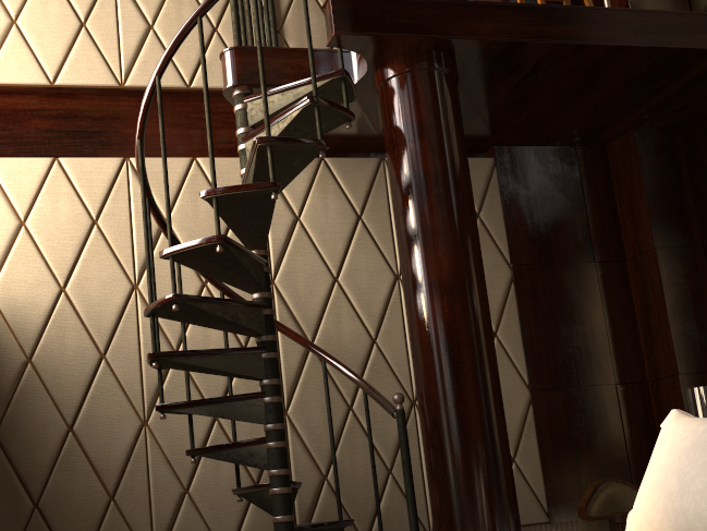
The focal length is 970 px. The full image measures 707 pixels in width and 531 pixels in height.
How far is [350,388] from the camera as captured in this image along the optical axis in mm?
4281

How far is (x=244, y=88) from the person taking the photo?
12.6 feet

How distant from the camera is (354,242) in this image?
14.7 feet

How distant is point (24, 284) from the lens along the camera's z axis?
13.0 ft

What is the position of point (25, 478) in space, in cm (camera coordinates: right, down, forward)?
(-130, 84, 376)

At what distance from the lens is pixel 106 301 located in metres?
4.04

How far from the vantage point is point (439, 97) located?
12.1 ft

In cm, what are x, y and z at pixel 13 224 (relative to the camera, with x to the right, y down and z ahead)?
(-143, -17, 401)

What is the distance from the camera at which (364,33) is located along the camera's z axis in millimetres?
3547

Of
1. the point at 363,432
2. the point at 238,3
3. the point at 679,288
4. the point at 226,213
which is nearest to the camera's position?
the point at 226,213

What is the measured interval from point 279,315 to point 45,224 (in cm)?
108

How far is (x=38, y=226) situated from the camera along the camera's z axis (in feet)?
13.2

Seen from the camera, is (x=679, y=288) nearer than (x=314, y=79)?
No

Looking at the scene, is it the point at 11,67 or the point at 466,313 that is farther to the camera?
the point at 11,67

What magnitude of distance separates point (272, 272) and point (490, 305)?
1.06 metres

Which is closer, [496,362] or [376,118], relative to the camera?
[496,362]

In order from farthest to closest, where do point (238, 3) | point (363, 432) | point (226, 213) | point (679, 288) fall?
1. point (679, 288)
2. point (363, 432)
3. point (238, 3)
4. point (226, 213)

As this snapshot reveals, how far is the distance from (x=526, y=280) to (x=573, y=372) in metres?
0.49

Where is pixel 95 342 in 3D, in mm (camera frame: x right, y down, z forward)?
(-1082, 324, 3995)

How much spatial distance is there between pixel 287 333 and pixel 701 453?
8.31 ft

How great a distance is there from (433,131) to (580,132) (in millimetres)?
1415

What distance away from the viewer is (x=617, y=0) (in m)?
4.86

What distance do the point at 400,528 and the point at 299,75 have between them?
1969 mm
